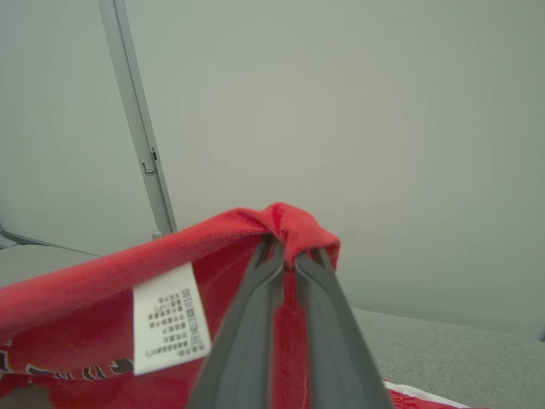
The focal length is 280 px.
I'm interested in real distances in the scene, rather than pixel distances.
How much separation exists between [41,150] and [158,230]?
0.421 meters

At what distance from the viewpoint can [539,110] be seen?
1.247 feet

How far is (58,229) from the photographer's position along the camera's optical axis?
97.0cm

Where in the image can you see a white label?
(168,317)

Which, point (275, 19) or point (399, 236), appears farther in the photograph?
point (399, 236)

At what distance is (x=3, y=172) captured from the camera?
93.6cm

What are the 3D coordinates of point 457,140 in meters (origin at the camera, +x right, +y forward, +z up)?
(0.296, 0.437, 0.103)

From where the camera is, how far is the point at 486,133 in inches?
16.43

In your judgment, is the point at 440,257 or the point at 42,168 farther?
the point at 42,168

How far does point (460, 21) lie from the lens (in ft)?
1.219

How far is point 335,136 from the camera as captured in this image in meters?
0.508

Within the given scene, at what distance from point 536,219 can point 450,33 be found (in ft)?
1.093

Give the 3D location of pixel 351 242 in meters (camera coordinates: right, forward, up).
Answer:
(0.168, 0.594, -0.082)

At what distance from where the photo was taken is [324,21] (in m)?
0.434

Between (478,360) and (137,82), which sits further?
(137,82)

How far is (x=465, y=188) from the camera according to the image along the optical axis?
0.464 metres

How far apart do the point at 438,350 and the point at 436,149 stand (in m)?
0.305

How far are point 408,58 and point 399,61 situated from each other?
13mm
